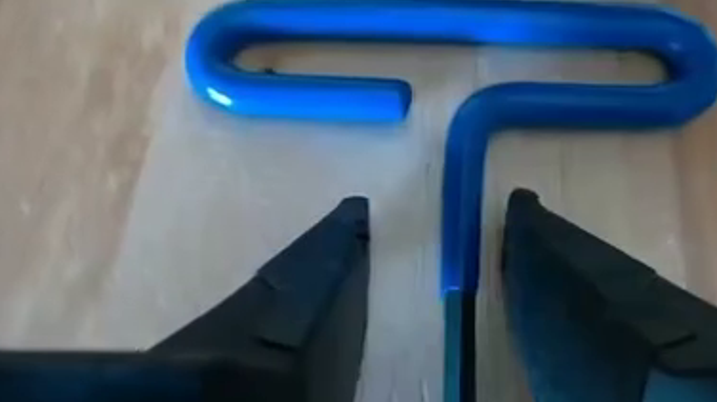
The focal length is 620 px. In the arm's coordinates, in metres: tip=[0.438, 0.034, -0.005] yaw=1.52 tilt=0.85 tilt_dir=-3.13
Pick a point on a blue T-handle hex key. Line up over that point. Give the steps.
Blue T-handle hex key: at (258, 20)
Where the gripper would land: (444, 228)
Error right in the picture ≈ -0.036 m
Error up in the picture ≈ 0.043 m
Picture right, in the arm's axes = (cos(yaw), sin(yaw)) = (cos(1.52), sin(1.52)) = (0.051, 0.999)
Picture up, in the arm's axes = (-sin(yaw), cos(yaw)) = (-0.999, 0.051)
Move = error right × picture right + error up × picture up = -0.036 × (0.051, 0.999) + 0.043 × (-0.999, 0.051) = (-0.045, -0.034) m
Target = tip + move = (0.438, 0.034) + (-0.045, -0.034) = (0.393, 0.000) m
Distance to move = √((-0.045)² + (-0.034)²) = 0.056 m
Lined up to begin with (within 0.02 m)? 0.056 ≥ 0.02, so no
